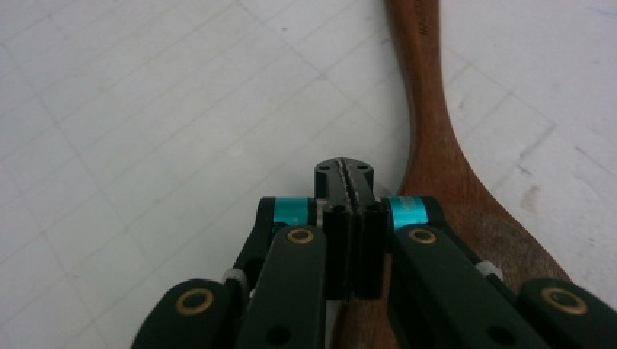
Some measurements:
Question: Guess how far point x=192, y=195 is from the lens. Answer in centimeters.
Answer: Point x=192, y=195 sits about 11.3 cm away.

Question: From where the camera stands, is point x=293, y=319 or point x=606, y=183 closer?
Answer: Point x=293, y=319 is in front.

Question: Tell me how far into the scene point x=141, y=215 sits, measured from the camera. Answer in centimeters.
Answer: Roughly 11.1 cm from the viewpoint.

